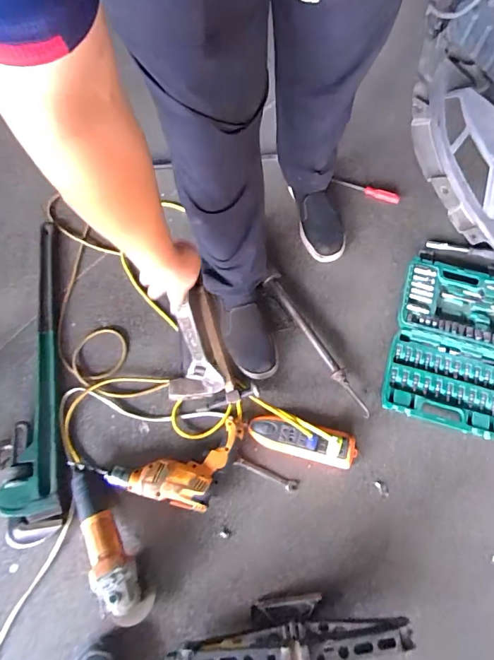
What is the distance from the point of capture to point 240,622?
0.766 m

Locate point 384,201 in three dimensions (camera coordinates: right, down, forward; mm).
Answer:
(373, -349, 1102)

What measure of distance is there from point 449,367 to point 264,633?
2.178 ft

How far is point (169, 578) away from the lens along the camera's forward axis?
0.838 meters

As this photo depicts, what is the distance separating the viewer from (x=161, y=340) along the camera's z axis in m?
0.974

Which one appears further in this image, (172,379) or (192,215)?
(172,379)

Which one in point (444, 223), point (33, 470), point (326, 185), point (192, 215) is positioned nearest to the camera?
point (192, 215)

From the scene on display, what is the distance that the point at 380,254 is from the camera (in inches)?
41.56

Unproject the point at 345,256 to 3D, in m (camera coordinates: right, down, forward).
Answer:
(0.254, -0.189, 1.052)

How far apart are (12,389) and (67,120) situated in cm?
83.3

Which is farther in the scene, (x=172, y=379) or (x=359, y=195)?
(x=359, y=195)

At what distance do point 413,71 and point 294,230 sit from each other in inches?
22.69

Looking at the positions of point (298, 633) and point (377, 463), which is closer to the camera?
point (298, 633)

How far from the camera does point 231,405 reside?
906 millimetres

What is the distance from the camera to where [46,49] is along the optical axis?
0.221m

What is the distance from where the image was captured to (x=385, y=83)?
3.744 ft

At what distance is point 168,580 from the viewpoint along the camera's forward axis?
0.836 meters

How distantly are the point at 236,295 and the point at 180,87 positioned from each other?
0.469 meters

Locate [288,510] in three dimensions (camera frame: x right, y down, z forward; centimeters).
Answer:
(8.6, 37.8, 85.3)

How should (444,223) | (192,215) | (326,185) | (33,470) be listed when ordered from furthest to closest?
(444,223)
(326,185)
(33,470)
(192,215)

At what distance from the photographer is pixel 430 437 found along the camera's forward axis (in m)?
0.898

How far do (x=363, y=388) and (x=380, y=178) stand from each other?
59.5cm

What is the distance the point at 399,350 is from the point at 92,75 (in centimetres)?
83.7
